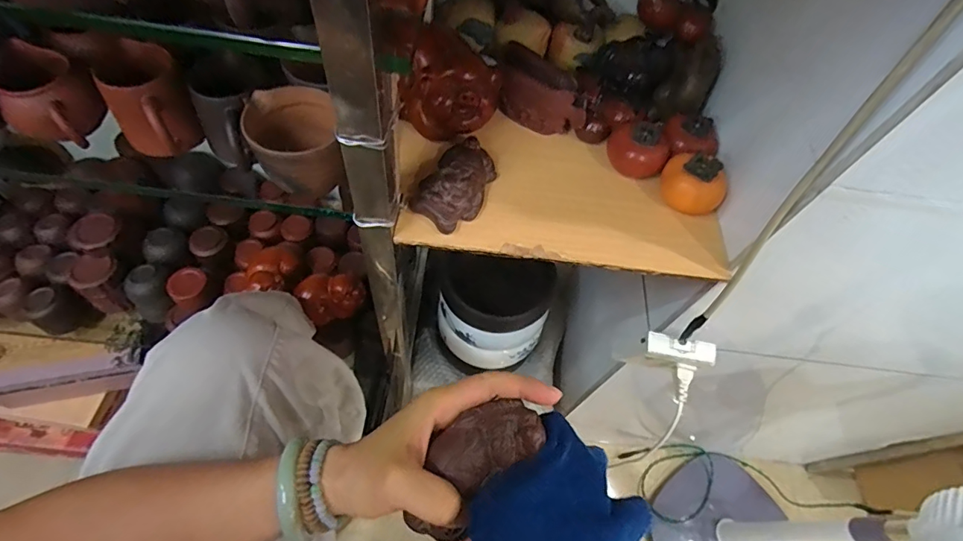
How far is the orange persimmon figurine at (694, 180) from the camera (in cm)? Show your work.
Edges: (660, 184), (728, 184)
Actual span: about 6.6 cm
Span in pixels = 728 - 660 = 68 px
Focal length: about 470 px
Depth = focal length * actual span / span in pixels = 470 * 6.6 / 68 = 45.6 cm
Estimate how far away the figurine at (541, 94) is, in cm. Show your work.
Edges: (499, 68), (585, 121)
Actual span: about 10.6 cm
Span in pixels = sqrt((585 - 499)^2 + (121 - 68)^2) = 101 px
Depth = focal length * actual span / span in pixels = 470 * 10.6 / 101 = 49.3 cm
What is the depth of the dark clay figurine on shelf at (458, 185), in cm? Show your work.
Edges: (476, 137), (414, 212)
Actual span: about 9.2 cm
Span in pixels = sqrt((476 - 414)^2 + (212 - 137)^2) = 97 px
Depth = focal length * actual span / span in pixels = 470 * 9.2 / 97 = 44.6 cm
